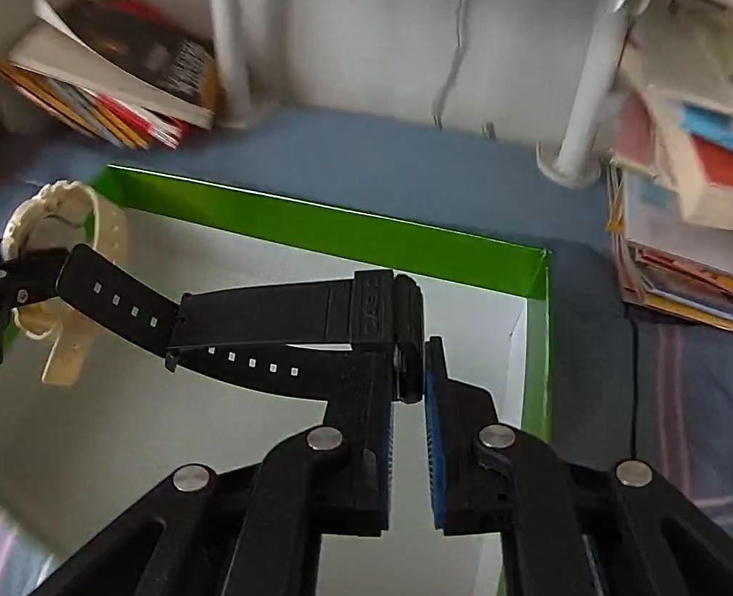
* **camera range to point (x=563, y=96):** 37.3 centimetres
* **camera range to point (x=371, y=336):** 10.9 centimetres
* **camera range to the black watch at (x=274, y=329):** 12.5 centimetres
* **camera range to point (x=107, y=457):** 20.1 centimetres
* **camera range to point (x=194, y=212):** 25.5 centimetres
